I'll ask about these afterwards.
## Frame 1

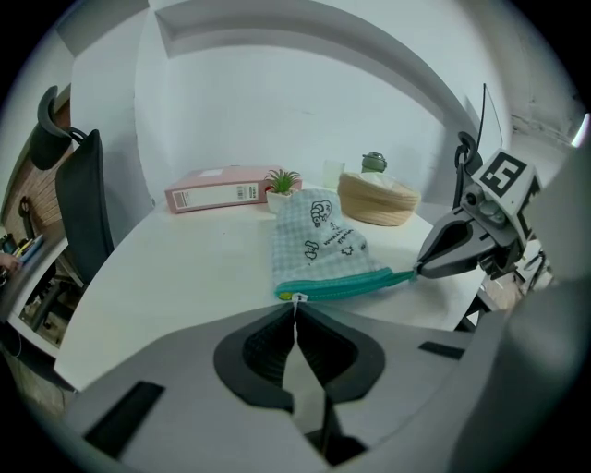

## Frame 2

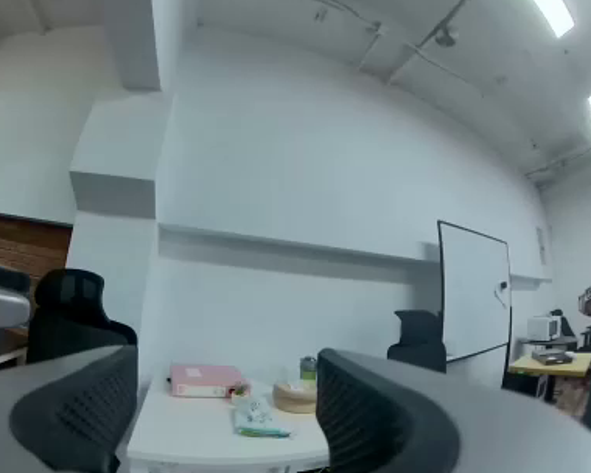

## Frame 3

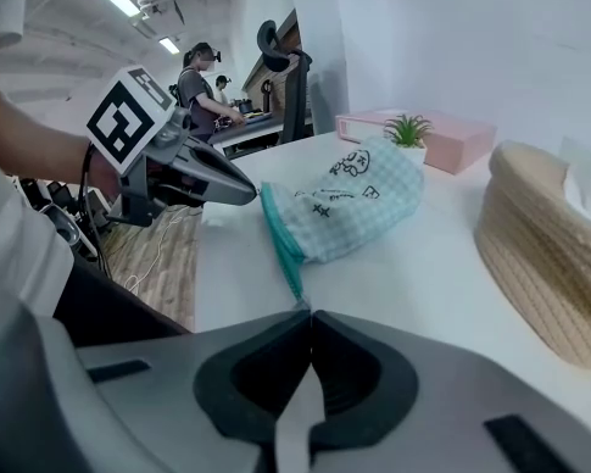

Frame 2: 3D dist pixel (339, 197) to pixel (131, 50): 1.298 metres.
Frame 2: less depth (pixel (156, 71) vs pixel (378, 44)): Pixel (156, 71).
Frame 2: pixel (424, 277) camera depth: 1.797 metres.
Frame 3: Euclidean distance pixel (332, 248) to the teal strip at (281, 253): 0.045 metres.
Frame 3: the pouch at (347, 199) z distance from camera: 0.164 metres.
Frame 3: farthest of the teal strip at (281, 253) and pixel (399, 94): Pixel (399, 94).
